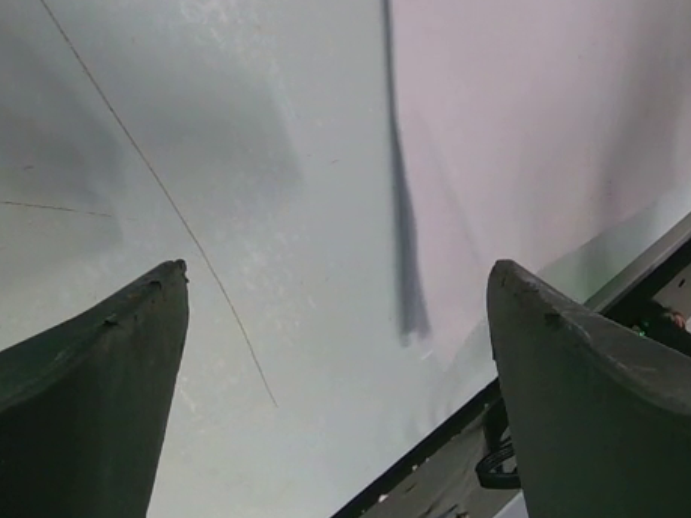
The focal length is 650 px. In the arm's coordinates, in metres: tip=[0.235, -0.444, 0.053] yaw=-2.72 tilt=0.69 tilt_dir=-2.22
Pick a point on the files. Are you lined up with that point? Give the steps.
Files: pixel (557, 11)
Going straight down, the gripper lands at: (251, 201)
Error right in the image: about 0.116 m
Error up in the image: about 0.032 m
Image right, in the arm's axes = (cos(yaw), sin(yaw)) = (cos(-2.72), sin(-2.72)) = (-0.912, -0.409)
Image up, in the arm's axes = (-sin(yaw), cos(yaw)) = (0.409, -0.912)
Move = error right * image right + error up * image up = 0.116 * (-0.912, -0.409) + 0.032 * (0.409, -0.912) = (-0.093, -0.077) m
Target = tip + move = (0.235, -0.444) + (-0.093, -0.077) = (0.142, -0.521) m
Length of the move = sqrt((-0.093)^2 + (-0.077)^2) = 0.121 m
Lined up (within 0.02 m)? 0.121 >= 0.02, so no
